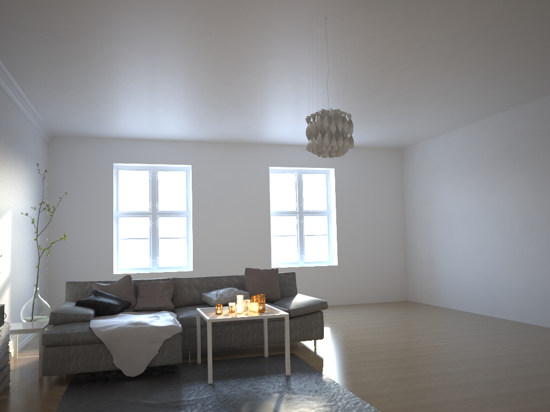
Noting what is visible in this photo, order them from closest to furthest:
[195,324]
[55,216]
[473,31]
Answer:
1. [473,31]
2. [195,324]
3. [55,216]

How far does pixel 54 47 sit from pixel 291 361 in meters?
3.44

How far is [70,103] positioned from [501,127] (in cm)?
554

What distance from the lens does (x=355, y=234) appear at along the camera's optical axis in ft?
27.8

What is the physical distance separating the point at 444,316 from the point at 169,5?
17.9 ft

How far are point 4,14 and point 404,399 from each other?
155 inches

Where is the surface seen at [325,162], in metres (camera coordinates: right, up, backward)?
(0.89, 0.90, -8.40)

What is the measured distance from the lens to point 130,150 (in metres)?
7.47

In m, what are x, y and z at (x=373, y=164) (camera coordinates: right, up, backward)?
(1.78, 0.88, -8.66)

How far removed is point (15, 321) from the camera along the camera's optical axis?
5149 millimetres

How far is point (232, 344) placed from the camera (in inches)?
181

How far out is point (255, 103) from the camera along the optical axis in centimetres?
577

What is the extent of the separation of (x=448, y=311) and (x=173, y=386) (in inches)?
194

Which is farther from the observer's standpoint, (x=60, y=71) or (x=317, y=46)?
(x=60, y=71)

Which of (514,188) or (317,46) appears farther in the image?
(514,188)

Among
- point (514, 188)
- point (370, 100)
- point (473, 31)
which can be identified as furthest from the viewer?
point (514, 188)

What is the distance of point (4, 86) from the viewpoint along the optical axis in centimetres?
467

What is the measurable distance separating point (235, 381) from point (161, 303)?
1546 mm

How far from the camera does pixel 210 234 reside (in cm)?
773

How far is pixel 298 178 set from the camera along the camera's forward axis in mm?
8452

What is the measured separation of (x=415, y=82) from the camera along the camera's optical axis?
515 cm

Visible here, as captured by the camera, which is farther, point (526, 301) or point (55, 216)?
point (55, 216)

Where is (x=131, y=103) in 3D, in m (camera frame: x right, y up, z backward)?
(-1.69, 1.30, -5.62)
